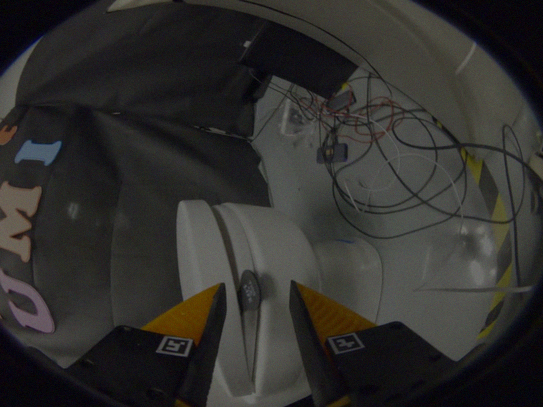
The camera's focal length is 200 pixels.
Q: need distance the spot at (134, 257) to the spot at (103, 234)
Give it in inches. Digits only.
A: 6
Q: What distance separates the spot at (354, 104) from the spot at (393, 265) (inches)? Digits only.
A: 18
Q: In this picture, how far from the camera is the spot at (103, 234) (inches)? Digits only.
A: 21
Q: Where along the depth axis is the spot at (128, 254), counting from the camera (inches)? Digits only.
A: 22
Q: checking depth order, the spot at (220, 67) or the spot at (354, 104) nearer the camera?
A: spot at (354, 104)
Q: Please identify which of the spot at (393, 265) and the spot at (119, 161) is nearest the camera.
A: spot at (393, 265)
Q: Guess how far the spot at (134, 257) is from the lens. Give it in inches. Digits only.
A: 23
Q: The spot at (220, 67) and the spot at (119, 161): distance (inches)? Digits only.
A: 29
